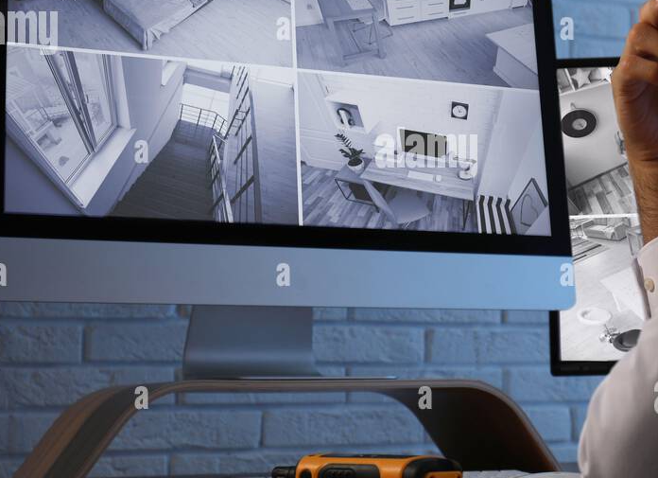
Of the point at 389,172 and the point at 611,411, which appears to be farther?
the point at 389,172

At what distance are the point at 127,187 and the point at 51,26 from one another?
18 centimetres

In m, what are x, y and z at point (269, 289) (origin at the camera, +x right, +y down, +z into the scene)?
(-0.06, 0.05, 1.13)

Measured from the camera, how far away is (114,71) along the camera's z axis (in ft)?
3.72

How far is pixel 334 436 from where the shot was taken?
1.89 meters

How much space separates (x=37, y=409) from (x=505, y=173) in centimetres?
87

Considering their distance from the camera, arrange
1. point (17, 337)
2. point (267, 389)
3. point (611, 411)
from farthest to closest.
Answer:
point (17, 337) > point (267, 389) > point (611, 411)

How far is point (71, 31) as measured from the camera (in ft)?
3.71

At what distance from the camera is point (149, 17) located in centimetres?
116

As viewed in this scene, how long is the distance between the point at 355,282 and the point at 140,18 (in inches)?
14.2

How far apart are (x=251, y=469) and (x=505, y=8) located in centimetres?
89

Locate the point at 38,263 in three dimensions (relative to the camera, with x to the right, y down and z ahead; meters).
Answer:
(-0.27, 0.02, 1.06)

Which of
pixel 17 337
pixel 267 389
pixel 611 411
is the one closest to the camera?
pixel 611 411

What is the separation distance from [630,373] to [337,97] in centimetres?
62

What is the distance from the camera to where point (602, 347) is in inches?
55.8

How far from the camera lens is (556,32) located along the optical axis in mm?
2112

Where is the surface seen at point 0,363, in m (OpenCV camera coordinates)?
(-0.50, 0.19, 1.73)

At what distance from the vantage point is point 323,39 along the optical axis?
48.0 inches

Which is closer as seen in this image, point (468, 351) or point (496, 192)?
point (496, 192)

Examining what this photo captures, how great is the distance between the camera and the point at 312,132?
3.88ft

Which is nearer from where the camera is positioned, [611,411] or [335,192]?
[611,411]

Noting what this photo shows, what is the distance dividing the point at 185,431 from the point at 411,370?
41cm

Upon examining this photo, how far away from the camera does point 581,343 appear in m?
1.42
